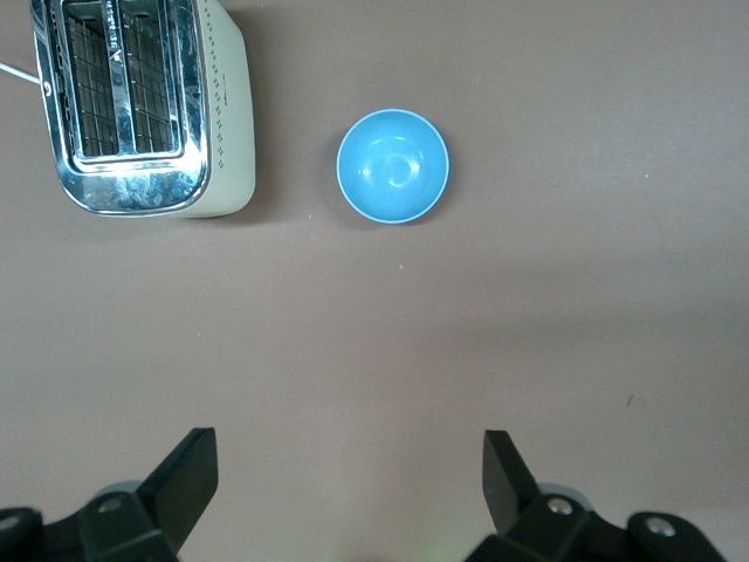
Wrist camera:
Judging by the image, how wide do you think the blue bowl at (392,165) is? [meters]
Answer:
It's about 0.140 m across.
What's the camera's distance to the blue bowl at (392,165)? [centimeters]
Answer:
Looks like 57.9 cm.
